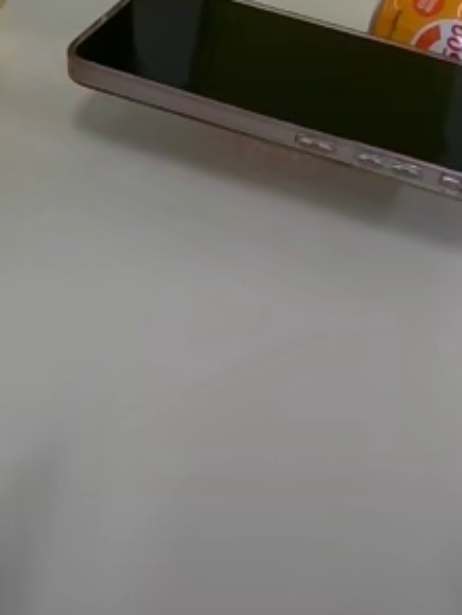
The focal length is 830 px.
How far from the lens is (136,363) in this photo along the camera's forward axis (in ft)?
0.820

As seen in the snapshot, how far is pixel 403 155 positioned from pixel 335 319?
58 millimetres

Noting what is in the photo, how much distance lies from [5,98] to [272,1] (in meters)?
0.156

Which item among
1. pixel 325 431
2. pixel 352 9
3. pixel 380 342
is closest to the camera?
pixel 325 431

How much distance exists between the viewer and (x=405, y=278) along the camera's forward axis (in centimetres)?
28.4

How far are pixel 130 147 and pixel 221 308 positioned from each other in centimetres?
8.8

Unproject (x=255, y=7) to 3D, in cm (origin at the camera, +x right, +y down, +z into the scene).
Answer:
(1.0, -12.2, 32.7)

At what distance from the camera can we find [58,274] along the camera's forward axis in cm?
27.1

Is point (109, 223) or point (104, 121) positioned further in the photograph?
point (104, 121)

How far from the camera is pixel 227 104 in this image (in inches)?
10.94

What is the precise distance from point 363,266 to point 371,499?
3.44 inches

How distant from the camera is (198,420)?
239mm

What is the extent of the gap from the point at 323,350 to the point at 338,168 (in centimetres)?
9.2

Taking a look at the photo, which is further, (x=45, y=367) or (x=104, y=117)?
(x=104, y=117)

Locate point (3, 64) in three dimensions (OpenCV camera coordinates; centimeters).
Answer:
(-9.6, -10.3, 34.7)

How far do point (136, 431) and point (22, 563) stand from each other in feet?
0.144

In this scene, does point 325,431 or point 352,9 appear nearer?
point 325,431

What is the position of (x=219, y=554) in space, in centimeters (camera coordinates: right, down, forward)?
(-0.2, 5.9, 21.4)

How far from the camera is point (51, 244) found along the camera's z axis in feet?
0.917

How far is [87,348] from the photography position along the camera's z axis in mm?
253

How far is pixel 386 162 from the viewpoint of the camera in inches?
10.58

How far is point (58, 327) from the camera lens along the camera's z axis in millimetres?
256

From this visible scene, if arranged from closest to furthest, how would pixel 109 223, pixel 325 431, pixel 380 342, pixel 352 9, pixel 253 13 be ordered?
pixel 325 431, pixel 380 342, pixel 109 223, pixel 253 13, pixel 352 9
